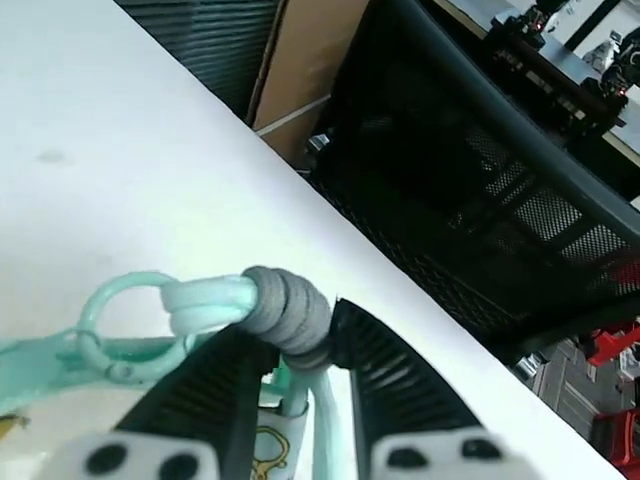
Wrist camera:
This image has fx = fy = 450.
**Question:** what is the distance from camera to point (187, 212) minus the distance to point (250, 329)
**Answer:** approx. 30.9 cm

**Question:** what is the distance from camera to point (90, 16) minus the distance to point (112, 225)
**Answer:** approx. 15.5 cm

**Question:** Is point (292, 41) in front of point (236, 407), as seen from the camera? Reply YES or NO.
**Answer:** NO

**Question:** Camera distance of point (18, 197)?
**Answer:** approx. 35.4 cm

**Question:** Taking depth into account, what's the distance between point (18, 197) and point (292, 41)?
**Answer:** approx. 106.4 cm

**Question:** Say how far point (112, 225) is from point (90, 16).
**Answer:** approx. 31.2 cm

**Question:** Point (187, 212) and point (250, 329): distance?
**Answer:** approx. 33.3 cm

